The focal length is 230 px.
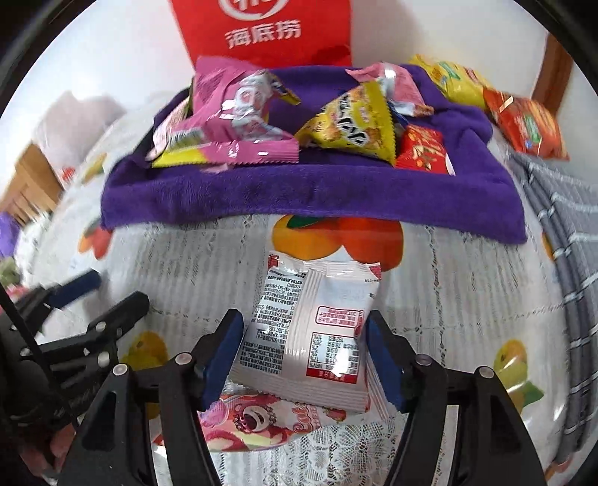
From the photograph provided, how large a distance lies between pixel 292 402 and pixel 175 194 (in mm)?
144

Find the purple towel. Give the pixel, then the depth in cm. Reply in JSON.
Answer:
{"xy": [299, 194], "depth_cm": 13.5}

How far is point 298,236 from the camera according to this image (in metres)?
0.14

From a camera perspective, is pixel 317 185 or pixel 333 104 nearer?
pixel 317 185

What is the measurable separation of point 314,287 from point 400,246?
0.203 ft

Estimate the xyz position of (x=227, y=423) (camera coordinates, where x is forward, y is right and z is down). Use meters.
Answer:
(0.080, -0.034, 0.077)

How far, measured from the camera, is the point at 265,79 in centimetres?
11.4

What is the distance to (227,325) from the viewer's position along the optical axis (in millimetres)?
95

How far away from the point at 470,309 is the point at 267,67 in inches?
13.60

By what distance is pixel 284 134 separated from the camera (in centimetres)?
12.3

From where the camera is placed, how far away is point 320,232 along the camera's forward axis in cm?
14.3

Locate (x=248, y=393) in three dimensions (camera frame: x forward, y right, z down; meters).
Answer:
(0.094, -0.026, 0.066)

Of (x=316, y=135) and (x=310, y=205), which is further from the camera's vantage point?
(x=316, y=135)

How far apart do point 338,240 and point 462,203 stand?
89 millimetres

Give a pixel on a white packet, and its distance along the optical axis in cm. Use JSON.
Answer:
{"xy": [310, 328], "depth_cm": 10.5}

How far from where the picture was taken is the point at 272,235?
145 mm

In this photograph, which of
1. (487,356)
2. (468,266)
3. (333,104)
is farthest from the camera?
(333,104)

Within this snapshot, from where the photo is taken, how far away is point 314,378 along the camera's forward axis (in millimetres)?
96

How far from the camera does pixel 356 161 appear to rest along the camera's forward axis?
166 mm
